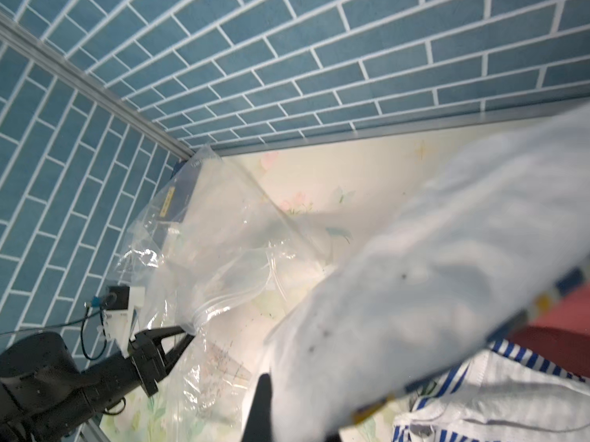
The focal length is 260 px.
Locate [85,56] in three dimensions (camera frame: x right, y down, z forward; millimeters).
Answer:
(-447, -326, 564)

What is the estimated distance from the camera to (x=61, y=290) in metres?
0.624

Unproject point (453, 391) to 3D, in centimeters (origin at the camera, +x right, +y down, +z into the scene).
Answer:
(16.4, 16.5, 27.1)

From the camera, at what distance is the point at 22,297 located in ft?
1.863

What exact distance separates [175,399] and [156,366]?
0.238 metres

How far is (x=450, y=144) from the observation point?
0.432 m

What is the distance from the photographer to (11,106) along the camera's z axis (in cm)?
54.5

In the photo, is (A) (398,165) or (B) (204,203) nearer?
(A) (398,165)

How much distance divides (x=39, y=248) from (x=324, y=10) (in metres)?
0.735

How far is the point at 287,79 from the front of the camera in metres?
0.478

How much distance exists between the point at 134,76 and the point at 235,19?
1.052 ft

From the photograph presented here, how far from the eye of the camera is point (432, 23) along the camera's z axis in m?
0.331

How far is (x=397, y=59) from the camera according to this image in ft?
1.276

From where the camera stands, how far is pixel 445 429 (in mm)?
81

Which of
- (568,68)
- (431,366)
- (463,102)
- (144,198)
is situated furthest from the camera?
(144,198)

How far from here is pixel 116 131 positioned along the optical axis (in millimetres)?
708

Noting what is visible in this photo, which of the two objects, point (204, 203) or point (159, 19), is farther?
point (204, 203)

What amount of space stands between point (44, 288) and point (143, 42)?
0.556 metres

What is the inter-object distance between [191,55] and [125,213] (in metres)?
0.463

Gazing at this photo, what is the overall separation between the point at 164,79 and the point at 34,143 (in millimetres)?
323

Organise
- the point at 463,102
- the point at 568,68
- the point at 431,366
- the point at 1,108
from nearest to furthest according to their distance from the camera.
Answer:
the point at 431,366, the point at 568,68, the point at 463,102, the point at 1,108

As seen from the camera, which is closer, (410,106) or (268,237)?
(410,106)

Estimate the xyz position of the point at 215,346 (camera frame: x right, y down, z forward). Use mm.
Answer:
(-162, 238, 526)
